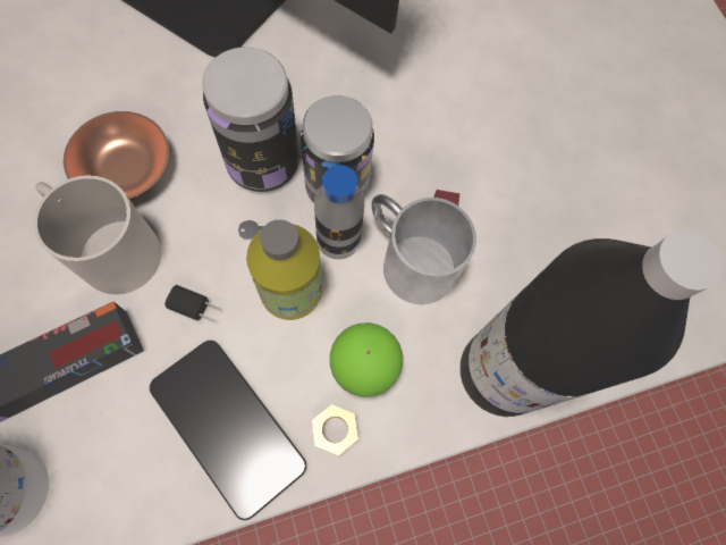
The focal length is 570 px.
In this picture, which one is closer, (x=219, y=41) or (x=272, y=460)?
(x=272, y=460)

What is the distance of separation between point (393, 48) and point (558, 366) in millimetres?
475

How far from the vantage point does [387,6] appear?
1.792 feet

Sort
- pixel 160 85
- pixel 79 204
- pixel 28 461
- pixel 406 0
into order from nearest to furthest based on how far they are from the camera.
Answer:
pixel 28 461
pixel 79 204
pixel 160 85
pixel 406 0

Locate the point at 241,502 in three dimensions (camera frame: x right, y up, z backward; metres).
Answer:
(-0.107, -0.202, -0.503)

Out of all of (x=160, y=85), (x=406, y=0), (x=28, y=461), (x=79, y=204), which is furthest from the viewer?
(x=406, y=0)

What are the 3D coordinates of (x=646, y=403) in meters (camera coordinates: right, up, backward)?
(0.657, -0.304, -1.324)

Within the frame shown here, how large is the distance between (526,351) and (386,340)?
6.17 inches

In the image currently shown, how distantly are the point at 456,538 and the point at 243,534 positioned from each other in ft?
1.473

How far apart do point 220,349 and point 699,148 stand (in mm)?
580

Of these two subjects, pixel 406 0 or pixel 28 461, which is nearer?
pixel 28 461

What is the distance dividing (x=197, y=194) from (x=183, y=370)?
189mm

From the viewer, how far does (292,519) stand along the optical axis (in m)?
1.205

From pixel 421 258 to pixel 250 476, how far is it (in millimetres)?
268

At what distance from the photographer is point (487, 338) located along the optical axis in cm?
46.4

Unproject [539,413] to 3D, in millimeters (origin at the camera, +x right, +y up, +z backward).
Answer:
(170, -136, -550)

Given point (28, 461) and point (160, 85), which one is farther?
point (160, 85)

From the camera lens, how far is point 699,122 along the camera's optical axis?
67.2cm

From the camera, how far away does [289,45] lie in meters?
0.679

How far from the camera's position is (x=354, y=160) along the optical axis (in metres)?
0.518

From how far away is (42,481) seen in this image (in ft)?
1.629

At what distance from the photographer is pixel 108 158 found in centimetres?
61.3

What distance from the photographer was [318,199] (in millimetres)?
506
